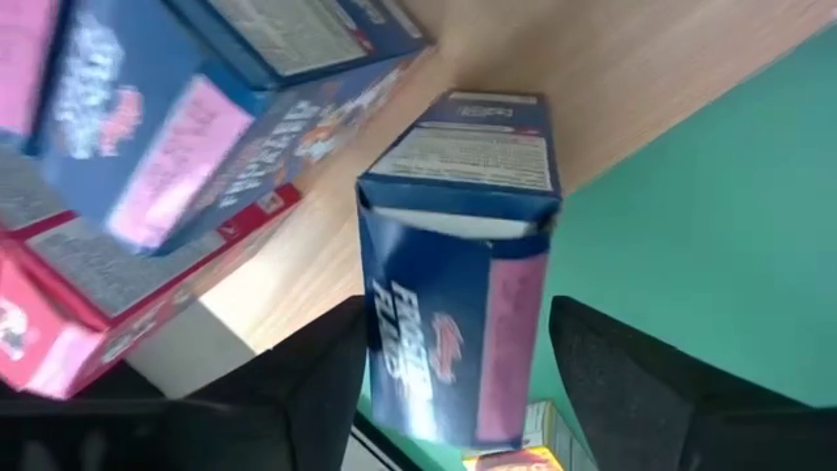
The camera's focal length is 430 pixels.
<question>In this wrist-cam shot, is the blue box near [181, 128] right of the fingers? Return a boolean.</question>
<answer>false</answer>
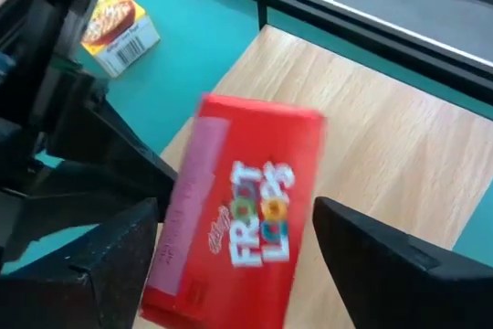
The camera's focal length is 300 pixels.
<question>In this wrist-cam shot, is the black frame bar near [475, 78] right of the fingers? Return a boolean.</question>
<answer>true</answer>
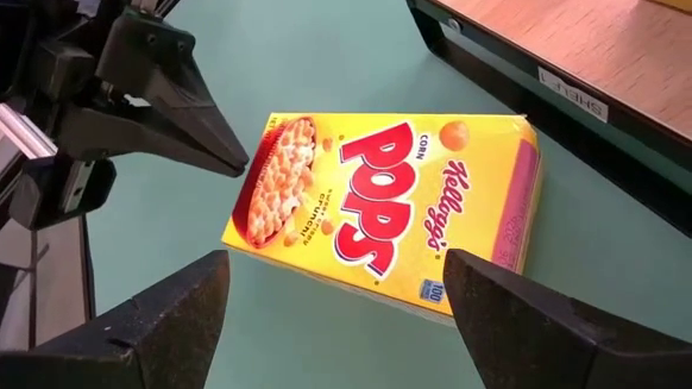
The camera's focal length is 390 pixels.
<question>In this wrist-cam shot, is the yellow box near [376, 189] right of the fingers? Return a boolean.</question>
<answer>true</answer>
